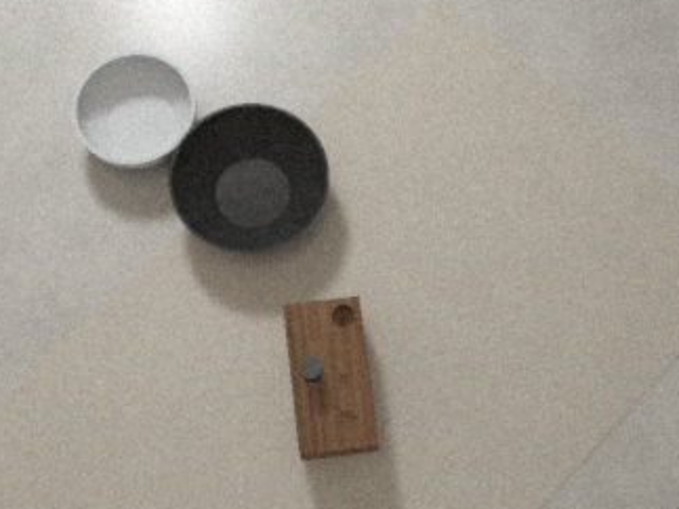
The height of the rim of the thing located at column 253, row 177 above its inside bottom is 1.5 inches.
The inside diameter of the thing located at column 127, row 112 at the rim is 4.2 inches.
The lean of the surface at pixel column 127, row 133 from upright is 90 deg.
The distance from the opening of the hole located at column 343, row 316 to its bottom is 0.5 inches.
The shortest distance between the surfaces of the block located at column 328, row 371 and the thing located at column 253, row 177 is 2.1 inches.
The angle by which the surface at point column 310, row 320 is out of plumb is 90 deg.
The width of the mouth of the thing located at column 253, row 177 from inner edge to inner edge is 5.5 inches.
